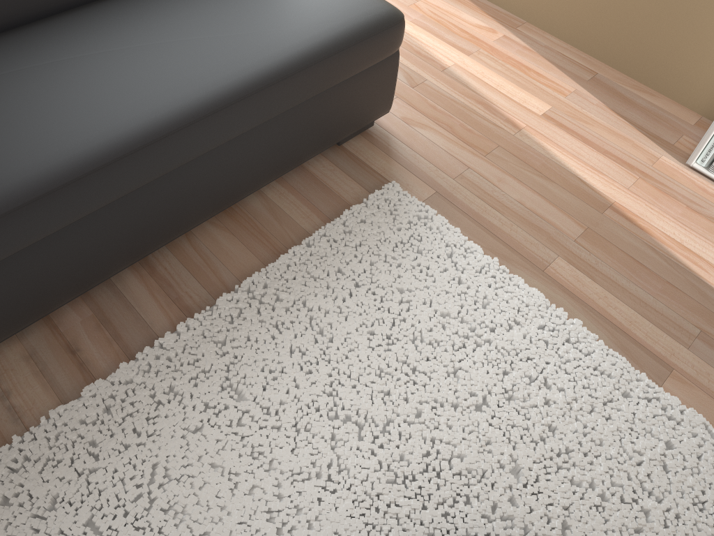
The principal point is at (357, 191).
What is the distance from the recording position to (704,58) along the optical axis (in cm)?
227

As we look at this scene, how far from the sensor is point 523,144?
2.18 m

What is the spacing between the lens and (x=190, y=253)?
5.73ft

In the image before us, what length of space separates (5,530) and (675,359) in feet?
5.33

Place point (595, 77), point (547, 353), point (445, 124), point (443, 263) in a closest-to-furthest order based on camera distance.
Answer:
point (547, 353)
point (443, 263)
point (445, 124)
point (595, 77)

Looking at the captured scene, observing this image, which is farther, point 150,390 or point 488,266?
point 488,266

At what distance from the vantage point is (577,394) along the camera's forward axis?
1.51 m

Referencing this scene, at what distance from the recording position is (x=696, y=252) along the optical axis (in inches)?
74.8

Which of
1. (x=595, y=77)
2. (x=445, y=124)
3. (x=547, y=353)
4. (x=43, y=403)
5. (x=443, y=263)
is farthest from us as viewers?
(x=595, y=77)

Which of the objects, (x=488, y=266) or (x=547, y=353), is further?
(x=488, y=266)

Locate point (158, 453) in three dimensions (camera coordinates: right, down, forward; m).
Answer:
(-0.43, 0.57, 1.34)

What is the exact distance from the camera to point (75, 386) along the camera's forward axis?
4.79ft

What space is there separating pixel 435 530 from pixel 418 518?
0.14 feet

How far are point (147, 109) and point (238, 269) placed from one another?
53 cm

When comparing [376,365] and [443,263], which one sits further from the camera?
[443,263]

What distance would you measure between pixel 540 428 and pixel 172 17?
142cm

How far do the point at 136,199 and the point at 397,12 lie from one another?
930 millimetres

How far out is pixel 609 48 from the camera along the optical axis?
2521mm

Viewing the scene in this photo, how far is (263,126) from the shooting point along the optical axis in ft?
5.55

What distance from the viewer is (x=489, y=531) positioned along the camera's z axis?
128 centimetres

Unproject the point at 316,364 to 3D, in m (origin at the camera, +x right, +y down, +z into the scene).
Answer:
(-0.10, 0.43, 1.52)

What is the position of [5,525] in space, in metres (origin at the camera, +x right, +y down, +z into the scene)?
(-0.70, 0.67, 1.23)

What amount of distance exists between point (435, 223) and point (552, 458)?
2.33ft
